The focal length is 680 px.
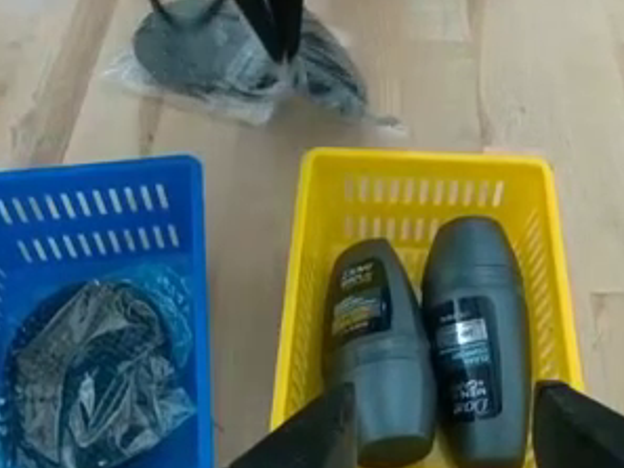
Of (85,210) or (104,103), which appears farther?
(104,103)

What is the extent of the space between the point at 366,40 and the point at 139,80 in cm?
14.3

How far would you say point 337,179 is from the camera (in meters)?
0.32

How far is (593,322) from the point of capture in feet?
1.05

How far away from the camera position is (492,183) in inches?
12.32

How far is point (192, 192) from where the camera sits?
304mm

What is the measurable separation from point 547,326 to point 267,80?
231 millimetres

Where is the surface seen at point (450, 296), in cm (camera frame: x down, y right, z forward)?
(2.7, 5.9, 28.6)

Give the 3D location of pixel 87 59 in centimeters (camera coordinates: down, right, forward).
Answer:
(-10.6, -13.7, 44.6)

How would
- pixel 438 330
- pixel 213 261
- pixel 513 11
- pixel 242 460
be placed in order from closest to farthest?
1. pixel 242 460
2. pixel 438 330
3. pixel 213 261
4. pixel 513 11

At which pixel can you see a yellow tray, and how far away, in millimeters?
(425,206), 325 millimeters

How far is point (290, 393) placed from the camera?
25.2cm

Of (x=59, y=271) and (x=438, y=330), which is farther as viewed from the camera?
(x=59, y=271)

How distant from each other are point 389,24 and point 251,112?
0.12m

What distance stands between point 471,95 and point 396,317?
193 mm

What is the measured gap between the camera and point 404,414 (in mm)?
252

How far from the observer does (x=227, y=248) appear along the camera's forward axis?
35.8 centimetres

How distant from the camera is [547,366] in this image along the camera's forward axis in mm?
264
